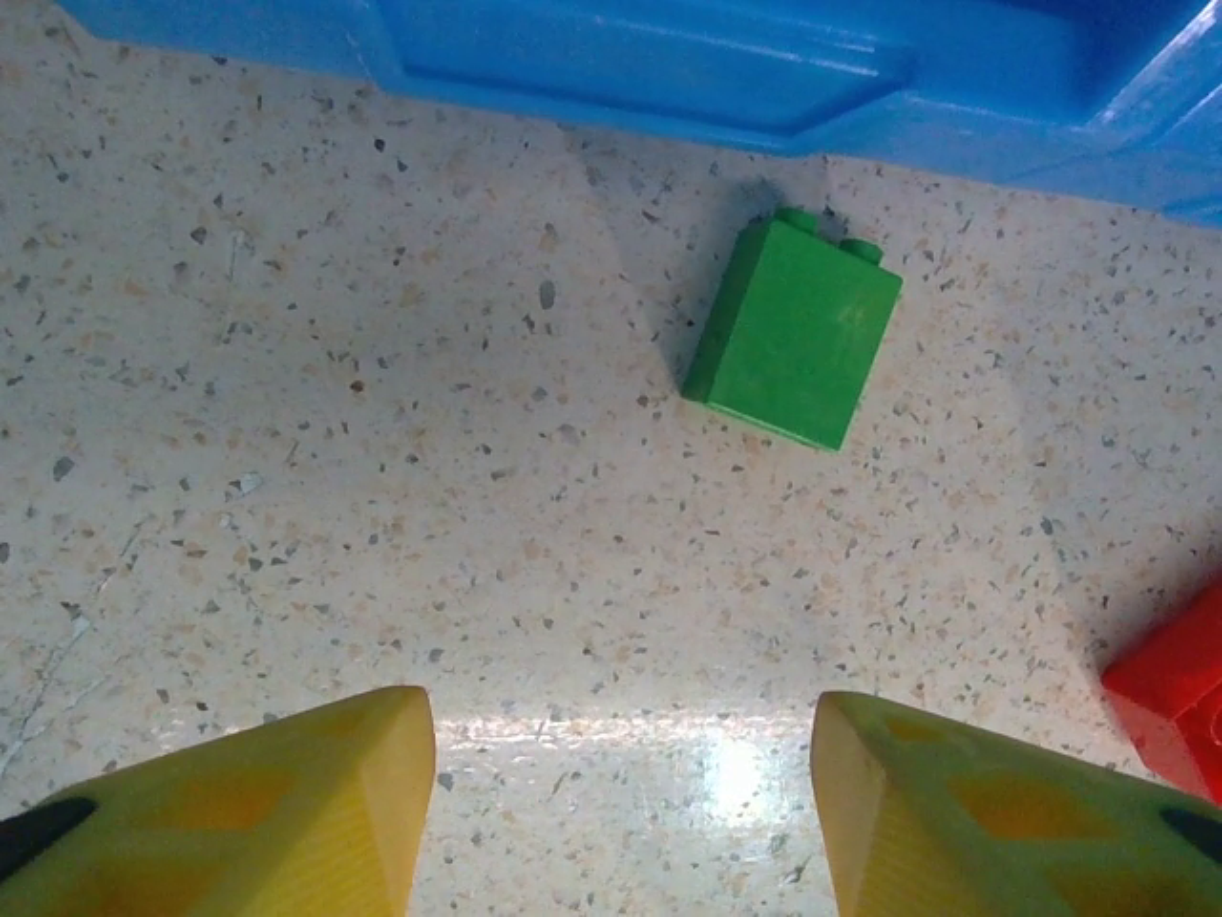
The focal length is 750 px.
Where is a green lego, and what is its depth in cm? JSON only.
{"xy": [793, 329], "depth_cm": 14.6}
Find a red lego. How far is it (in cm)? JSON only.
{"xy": [1173, 692], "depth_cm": 17.6}
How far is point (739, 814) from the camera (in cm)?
17.7
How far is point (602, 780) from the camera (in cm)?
16.8
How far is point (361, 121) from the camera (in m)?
0.137
